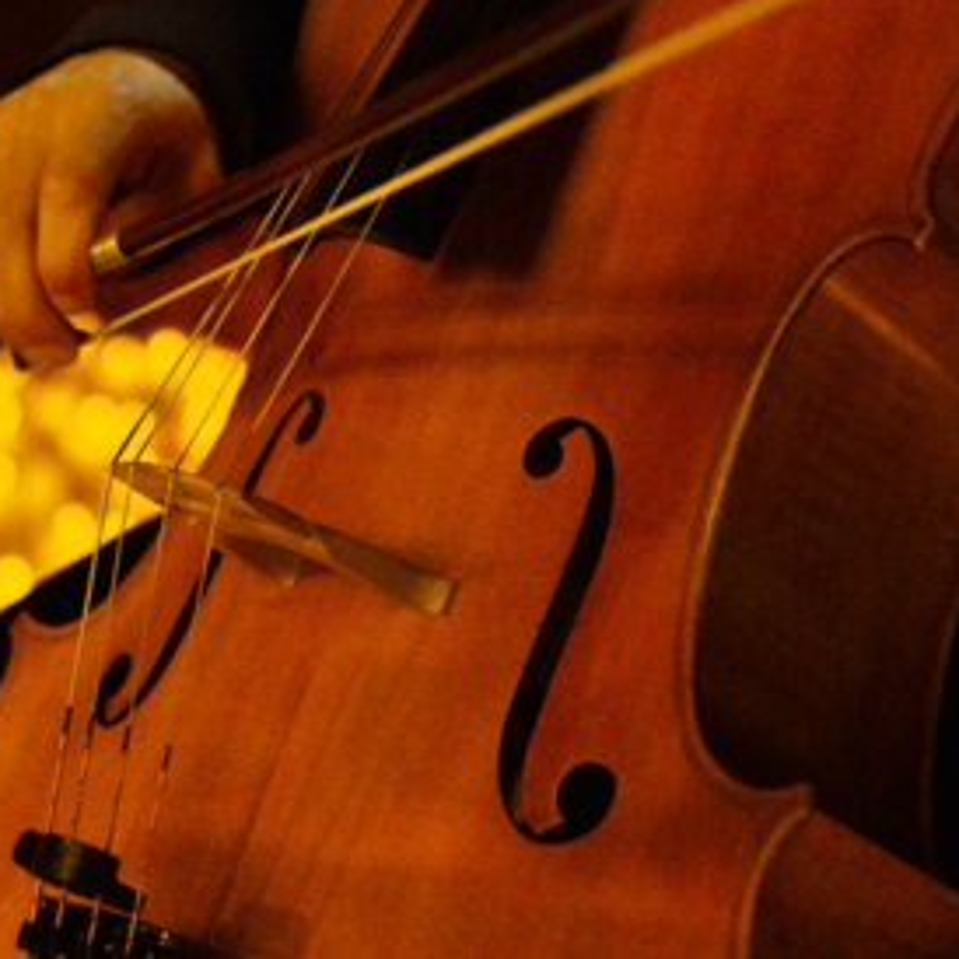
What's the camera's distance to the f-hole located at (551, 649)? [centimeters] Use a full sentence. The f-hole located at (551, 649) sits 101.4 cm from the camera.
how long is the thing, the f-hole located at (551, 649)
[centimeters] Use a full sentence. Lengthwise, the f-hole located at (551, 649) comes in at around 13.3 cm.
